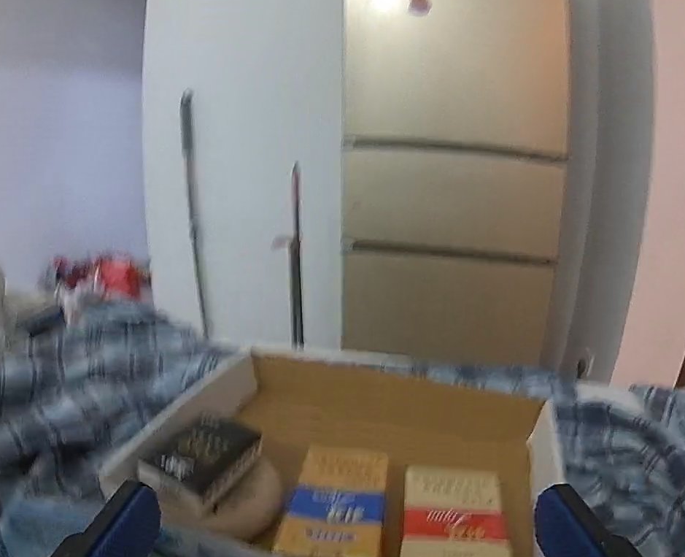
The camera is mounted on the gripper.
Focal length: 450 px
Input: Find out if the point at (x=428, y=158) is farther than 50 centimetres from the camera
Reply YES or NO.
Output: YES
Input: Find out if the point at (x=249, y=483) is farther than 13 centimetres from the camera
Reply YES or NO.
Output: YES
Input: Find out if the point at (x=627, y=312) is farther than 50 centimetres from the camera
Reply YES or NO.
Output: YES
Input: Find out if the point at (x=370, y=376) is farther than 70 centimetres from the camera
Reply YES or NO.
Output: NO
Input: Find out if the point at (x=139, y=547) is farther than 4 centimetres from the camera
Reply YES or NO.
Output: YES
Input: Find out if the point at (x=531, y=427) is farther than 70 centimetres from the camera
Reply YES or NO.
Output: NO
Input: What's the camera's distance to the point at (x=357, y=305) in centimeters?
Output: 111.9 centimetres
Input: how far away is the point at (x=249, y=483) from the point at (x=357, y=305)
Report lengths in centimeters.
Output: 89.2 centimetres
